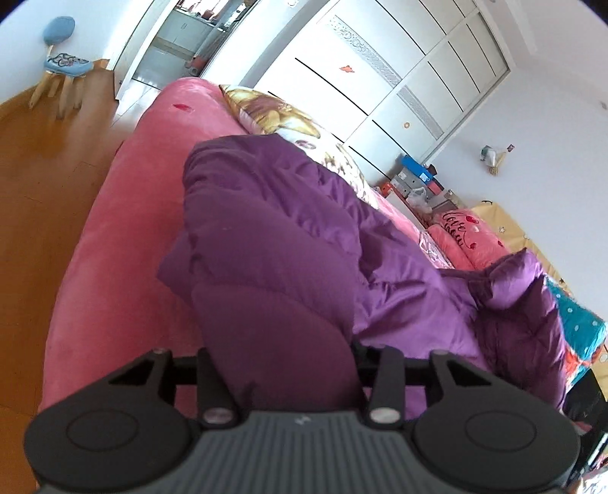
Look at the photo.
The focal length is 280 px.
- shallower of the pink plush bed at (125,228) and the floral pillow at (281,114): the pink plush bed
- distance from camera to pixel (494,180): 167 cm
- real distance pixel (146,206) to the floral pillow at (281,114): 39 cm
- pixel (420,102) depth from viewpoint: 178 cm
- distant one of pixel (455,159), pixel (494,400): pixel (455,159)
- 3D dist the pink plush bed at (125,228) to pixel (254,60): 213 cm
